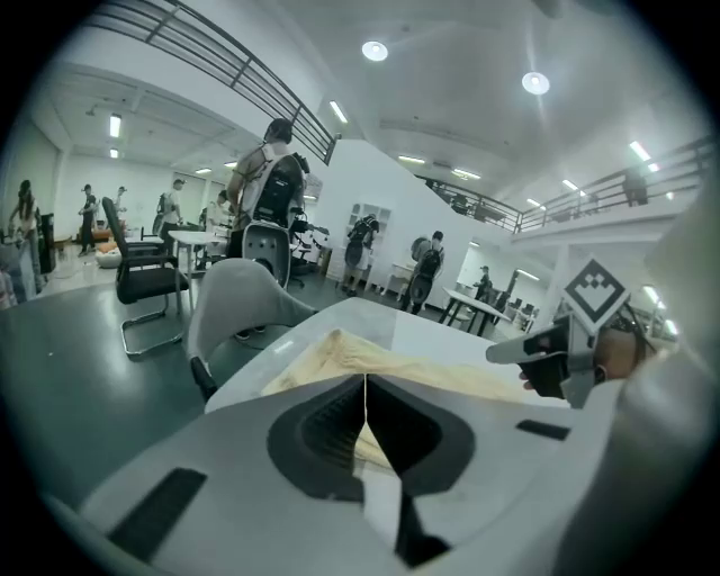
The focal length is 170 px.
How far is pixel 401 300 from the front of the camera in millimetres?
3683

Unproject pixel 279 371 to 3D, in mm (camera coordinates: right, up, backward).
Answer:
(-135, -134, -242)

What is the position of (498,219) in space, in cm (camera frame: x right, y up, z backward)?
(431.0, 220.6, -435.0)

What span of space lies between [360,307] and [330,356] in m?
0.33

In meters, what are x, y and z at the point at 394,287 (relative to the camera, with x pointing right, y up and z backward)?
(0.724, 0.037, -3.952)

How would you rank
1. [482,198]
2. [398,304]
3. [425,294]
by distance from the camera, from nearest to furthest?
1. [425,294]
2. [398,304]
3. [482,198]

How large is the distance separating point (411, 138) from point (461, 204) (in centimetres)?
361.0

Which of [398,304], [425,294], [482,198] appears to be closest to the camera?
[425,294]

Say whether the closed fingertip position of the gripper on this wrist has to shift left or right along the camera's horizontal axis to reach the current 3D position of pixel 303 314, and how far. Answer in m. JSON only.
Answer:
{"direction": "left", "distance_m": 0.268}

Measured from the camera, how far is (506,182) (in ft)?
16.99

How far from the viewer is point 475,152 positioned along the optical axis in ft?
15.27

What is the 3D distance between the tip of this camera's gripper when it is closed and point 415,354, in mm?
349

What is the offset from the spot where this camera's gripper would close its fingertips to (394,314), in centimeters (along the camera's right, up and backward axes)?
(11.2, -4.6, -53.9)

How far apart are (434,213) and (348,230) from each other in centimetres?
207.4

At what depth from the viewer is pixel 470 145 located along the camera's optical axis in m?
4.46

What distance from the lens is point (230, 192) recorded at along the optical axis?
2.811ft

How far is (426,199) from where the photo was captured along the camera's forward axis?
3527 millimetres

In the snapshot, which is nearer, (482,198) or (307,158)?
(307,158)

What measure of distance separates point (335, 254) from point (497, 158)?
686.7 centimetres

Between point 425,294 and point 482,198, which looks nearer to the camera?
point 425,294

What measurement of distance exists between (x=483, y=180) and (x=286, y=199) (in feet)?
28.73

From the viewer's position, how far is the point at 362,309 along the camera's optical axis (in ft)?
1.98

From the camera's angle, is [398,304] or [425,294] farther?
[398,304]

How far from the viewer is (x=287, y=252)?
3.460 ft

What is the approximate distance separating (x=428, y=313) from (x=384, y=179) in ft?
10.68

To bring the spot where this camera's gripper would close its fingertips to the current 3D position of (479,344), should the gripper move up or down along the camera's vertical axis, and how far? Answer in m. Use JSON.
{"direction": "down", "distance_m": 0.167}

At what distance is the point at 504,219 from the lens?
430.5 centimetres
